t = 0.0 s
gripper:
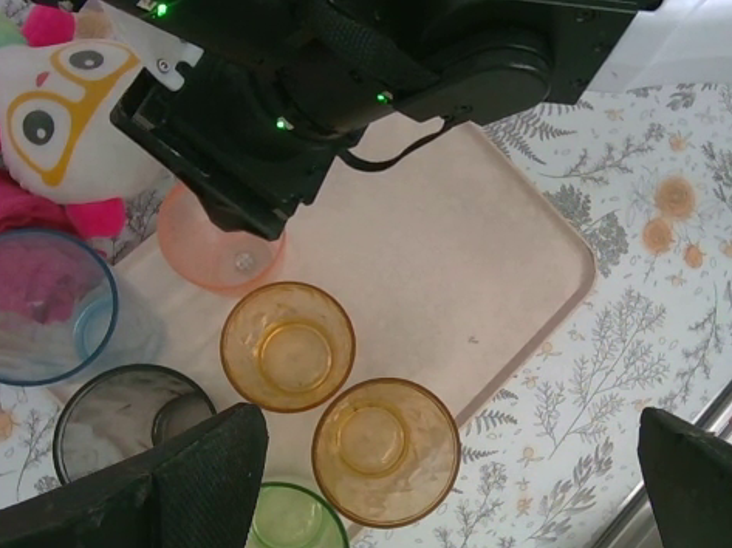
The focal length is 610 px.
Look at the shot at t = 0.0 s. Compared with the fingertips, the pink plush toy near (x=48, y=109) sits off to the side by 0.256 m left.
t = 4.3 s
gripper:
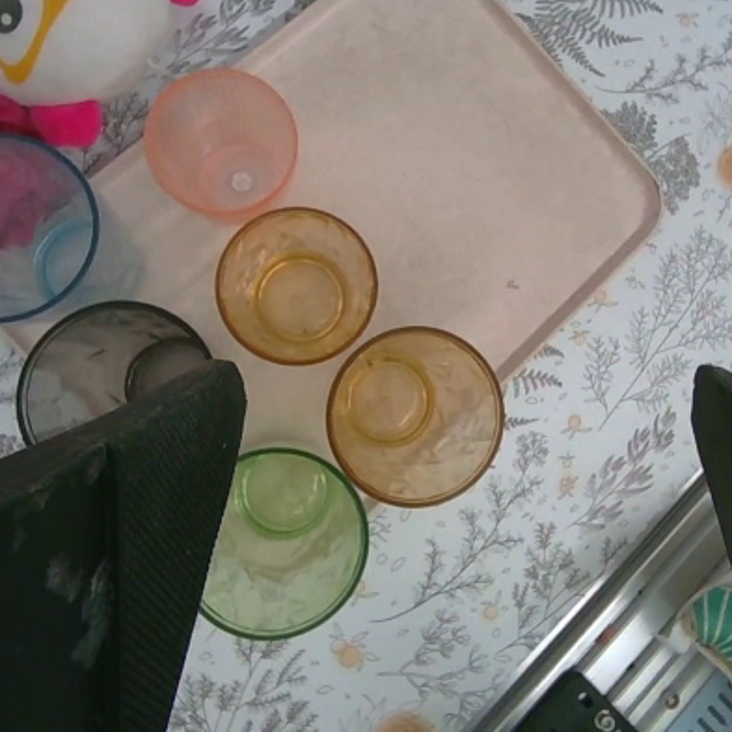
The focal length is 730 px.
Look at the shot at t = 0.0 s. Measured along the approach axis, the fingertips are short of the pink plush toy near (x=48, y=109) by 0.273 m.
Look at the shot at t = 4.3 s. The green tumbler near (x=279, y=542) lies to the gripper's left.
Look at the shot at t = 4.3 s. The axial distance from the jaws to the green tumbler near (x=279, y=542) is 0.082 m.
